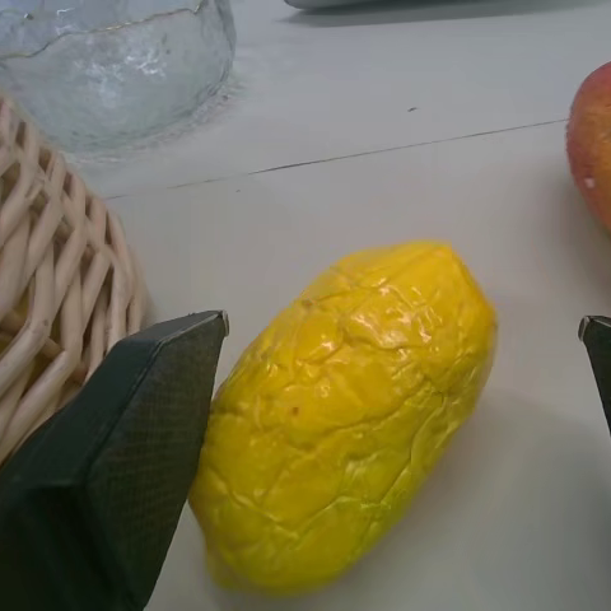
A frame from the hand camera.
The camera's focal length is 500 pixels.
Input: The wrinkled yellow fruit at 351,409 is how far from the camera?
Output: That's 8.3 centimetres.
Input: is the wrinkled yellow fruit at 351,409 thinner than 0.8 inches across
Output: no
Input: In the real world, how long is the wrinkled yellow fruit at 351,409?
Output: around 7.8 centimetres
